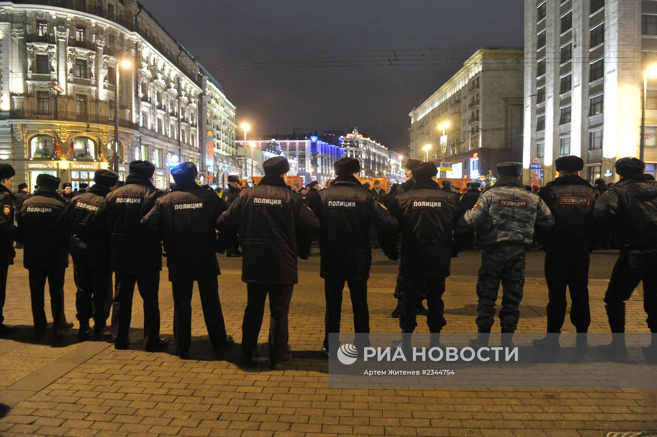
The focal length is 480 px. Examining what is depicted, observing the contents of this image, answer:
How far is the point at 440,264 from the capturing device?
16.0ft

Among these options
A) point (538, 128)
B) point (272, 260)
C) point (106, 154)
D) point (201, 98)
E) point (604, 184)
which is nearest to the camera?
point (272, 260)

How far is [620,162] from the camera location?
5.26 metres

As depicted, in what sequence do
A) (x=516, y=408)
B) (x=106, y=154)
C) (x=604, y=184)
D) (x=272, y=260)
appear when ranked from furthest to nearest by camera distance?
(x=106, y=154), (x=604, y=184), (x=272, y=260), (x=516, y=408)

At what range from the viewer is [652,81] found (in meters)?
36.6

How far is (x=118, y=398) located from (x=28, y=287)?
19.2ft

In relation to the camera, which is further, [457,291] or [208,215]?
[457,291]

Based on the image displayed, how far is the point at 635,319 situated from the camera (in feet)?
21.2

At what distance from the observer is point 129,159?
4400 cm

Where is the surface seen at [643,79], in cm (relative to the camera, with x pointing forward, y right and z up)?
(3578, 2333, 1035)

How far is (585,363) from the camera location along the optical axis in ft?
15.8

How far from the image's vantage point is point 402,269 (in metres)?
5.12

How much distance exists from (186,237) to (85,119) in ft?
135

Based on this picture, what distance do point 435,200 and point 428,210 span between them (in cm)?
14

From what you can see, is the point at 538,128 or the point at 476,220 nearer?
the point at 476,220

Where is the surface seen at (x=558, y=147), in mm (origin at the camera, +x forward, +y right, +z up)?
(47031, 22432, 6929)

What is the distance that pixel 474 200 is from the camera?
12.3 meters

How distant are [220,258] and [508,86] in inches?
2381

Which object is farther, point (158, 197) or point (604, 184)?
point (604, 184)

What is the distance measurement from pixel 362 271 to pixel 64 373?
119 inches

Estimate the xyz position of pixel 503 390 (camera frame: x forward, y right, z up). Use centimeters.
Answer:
(421, 152, -150)

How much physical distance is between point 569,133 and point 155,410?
158 ft

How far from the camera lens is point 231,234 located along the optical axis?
16.9 ft
